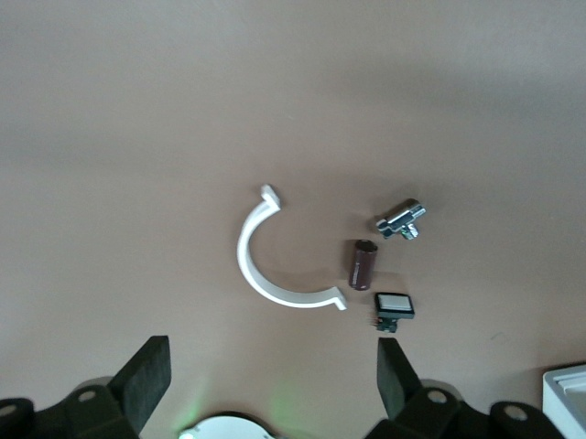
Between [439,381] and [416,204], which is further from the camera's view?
[439,381]

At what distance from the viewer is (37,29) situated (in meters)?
0.352

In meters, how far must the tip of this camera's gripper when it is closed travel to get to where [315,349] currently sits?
0.408

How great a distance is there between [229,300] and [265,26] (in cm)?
35.0

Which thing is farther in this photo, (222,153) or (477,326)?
(477,326)

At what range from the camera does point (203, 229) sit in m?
0.453

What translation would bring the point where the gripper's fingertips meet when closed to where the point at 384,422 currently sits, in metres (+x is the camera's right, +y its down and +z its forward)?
(0.032, -0.014, -0.079)

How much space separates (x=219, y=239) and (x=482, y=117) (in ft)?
1.113

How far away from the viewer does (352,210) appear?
1.432ft

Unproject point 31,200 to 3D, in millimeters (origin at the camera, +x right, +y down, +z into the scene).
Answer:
(-331, -28, 441)

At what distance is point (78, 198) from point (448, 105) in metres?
0.447

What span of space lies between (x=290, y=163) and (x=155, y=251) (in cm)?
21.9

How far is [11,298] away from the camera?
0.516m

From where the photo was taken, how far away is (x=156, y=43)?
0.355 m

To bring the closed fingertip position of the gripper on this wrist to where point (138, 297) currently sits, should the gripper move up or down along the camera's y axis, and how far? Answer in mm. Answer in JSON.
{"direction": "down", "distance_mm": 45}

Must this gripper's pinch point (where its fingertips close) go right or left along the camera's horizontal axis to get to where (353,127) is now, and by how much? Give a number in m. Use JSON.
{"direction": "right", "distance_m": 0.074}

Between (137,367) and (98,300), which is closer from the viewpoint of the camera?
(137,367)

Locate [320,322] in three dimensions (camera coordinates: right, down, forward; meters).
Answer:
(0.037, 0.146, 0.521)

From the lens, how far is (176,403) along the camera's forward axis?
0.616m

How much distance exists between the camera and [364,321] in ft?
1.701

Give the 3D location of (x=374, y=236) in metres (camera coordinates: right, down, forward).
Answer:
(0.101, 0.017, 0.452)

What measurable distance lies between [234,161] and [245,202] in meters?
0.053

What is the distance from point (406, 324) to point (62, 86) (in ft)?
1.730

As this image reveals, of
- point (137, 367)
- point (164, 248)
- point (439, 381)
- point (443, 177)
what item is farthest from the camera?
point (439, 381)

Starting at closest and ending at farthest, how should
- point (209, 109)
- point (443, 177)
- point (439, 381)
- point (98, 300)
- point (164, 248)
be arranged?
point (209, 109)
point (443, 177)
point (164, 248)
point (98, 300)
point (439, 381)

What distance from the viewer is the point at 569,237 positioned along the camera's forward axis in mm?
448

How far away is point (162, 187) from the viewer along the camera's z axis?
0.427 m
